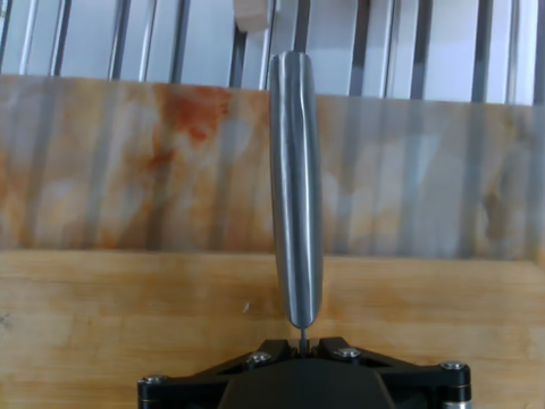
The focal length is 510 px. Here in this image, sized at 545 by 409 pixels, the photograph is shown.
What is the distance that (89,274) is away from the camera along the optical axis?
0.318 m

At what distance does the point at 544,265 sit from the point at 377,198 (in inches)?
4.46

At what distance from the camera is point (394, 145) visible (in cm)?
33.1

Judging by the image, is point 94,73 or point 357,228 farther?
point 94,73

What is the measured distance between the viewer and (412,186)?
12.87 inches

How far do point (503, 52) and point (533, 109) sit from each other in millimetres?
43

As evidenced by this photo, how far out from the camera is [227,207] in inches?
13.17

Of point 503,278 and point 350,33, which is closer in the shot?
point 503,278

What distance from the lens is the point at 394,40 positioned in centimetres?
34.0

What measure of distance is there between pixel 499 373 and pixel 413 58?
0.205 m

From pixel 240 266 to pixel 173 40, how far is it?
160 millimetres

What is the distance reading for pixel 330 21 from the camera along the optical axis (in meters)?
0.345

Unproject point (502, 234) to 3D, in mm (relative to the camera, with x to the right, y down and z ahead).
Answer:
(147, 19, 319)

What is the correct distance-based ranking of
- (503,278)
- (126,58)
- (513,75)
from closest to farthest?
1. (503,278)
2. (513,75)
3. (126,58)

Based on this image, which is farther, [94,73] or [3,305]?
[94,73]

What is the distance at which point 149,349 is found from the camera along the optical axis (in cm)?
31.0

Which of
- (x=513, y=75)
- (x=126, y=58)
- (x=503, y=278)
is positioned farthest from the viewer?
(x=126, y=58)

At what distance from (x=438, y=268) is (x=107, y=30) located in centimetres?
26.8

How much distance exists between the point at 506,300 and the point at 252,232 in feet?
0.531

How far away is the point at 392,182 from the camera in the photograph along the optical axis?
328mm

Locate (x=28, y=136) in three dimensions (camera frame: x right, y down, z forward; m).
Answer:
(-0.159, -0.044, 0.350)

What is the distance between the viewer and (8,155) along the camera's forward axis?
34.9 centimetres

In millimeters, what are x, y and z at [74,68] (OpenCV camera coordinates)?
(-132, -90, 355)
